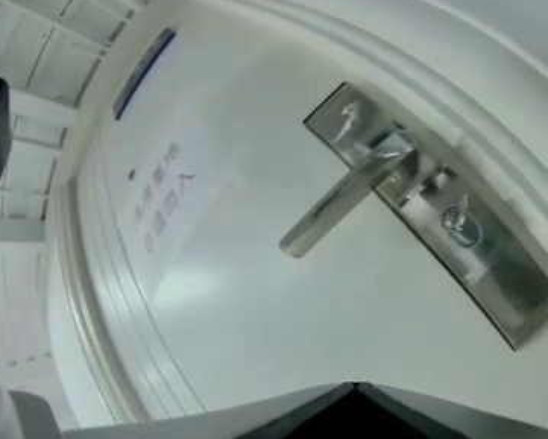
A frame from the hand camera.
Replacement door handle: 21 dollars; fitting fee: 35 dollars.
please estimate depth for the round keyhole cylinder at pixel (462, 233)
6.1 inches
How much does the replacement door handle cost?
21 dollars
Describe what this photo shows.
A tilted, wide-angle view shows a white door with a shiny metal lever handle on a long metal plate. The door has faint reddish characters and a dark strip on it, and part of a white ceiling shows at the upper left. Part of a gripper can be seen along the bottom edge.
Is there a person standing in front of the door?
No, nobody is visible in the photo.
In terms of distance from the camera, by what margin does the spot at pixel (155, 175) exceed the spot at pixel (500, 180)?
12.7 inches
Using depth, how far is the spot at pixel (278, 75) from the round keyhole cylinder at pixel (462, 233)?
12.2 inches
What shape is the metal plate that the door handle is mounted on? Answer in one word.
Rectangular
